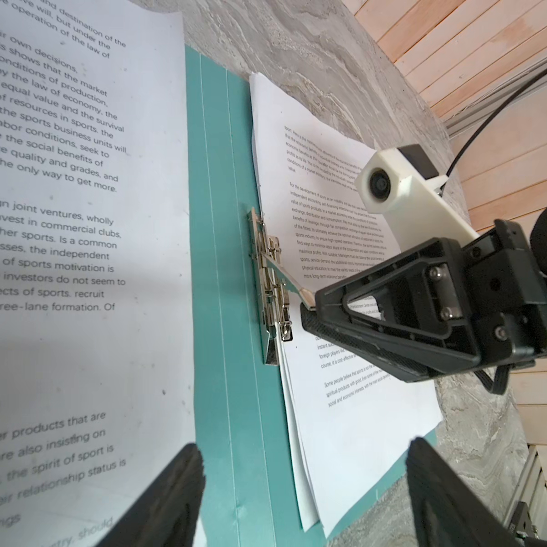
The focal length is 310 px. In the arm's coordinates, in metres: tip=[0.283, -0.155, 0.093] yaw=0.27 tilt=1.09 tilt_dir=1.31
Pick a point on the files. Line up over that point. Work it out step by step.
Files: pixel (18, 237)
Where the gripper would land: (183, 447)
Error right in the image ≈ -0.080 m
Error up in the image ≈ 0.074 m
Image right, in the arm's axes = (cos(yaw), sin(yaw)) = (cos(0.27), sin(0.27)) = (0.964, 0.267)
Image up, in the arm's axes = (-sin(yaw), cos(yaw)) = (-0.267, 0.964)
Move = error right × image right + error up × image up = -0.080 × (0.964, 0.267) + 0.074 × (-0.267, 0.964) = (-0.097, 0.050) m
New position = tip + move = (0.283, -0.155) + (-0.097, 0.050) = (0.186, -0.105) m
Length of the move = √((-0.097)² + 0.050²) = 0.109 m
Lined up to begin with (within 0.02 m)? 0.109 ≥ 0.02, so no
